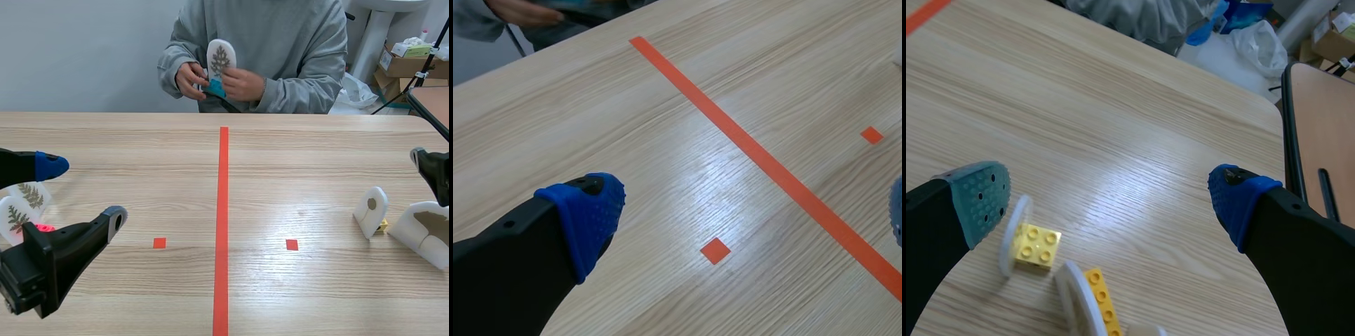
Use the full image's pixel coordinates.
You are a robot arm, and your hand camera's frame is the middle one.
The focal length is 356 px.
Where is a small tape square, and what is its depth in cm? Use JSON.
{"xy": [715, 251], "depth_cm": 31.7}
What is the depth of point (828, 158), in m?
0.373
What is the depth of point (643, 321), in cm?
28.6
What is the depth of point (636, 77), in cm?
45.5
